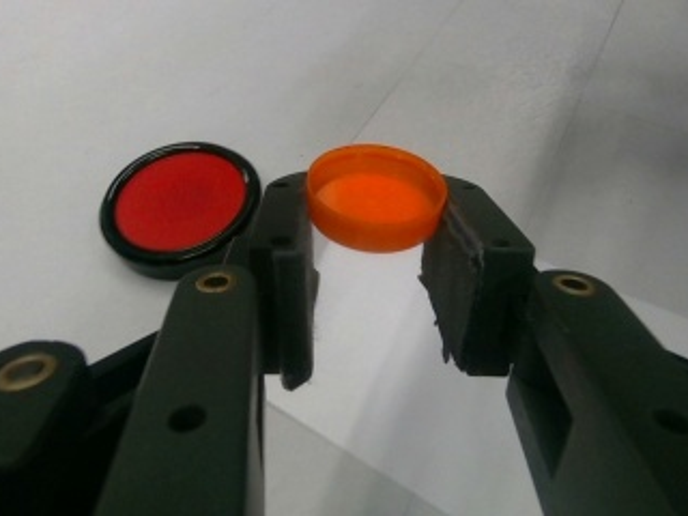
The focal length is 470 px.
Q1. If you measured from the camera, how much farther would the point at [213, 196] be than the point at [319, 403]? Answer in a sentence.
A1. In this image, the point at [213, 196] is behind the point at [319, 403] by roughly 3.8cm.

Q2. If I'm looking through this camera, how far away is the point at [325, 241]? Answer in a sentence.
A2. From the viewpoint of this photo, the point at [325, 241] is 19.9cm away.

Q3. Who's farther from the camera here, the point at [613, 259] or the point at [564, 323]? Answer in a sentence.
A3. Comparing the point at [613, 259] with the point at [564, 323], the object at greater depth is the point at [613, 259].

